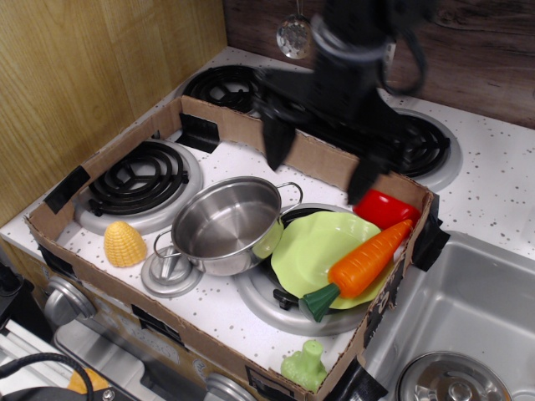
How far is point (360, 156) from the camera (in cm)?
29.7
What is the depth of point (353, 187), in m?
0.312
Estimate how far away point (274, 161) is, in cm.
33.5
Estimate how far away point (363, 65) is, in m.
0.246
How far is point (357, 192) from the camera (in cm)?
31.4
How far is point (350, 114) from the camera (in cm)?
27.8
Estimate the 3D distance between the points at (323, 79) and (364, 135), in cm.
5.0
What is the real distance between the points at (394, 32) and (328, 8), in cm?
3.4
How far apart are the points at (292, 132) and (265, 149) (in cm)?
2.4
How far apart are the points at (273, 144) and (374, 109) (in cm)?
6.7
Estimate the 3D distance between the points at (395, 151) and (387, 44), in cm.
6.8
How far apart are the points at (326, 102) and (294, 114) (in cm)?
3.3
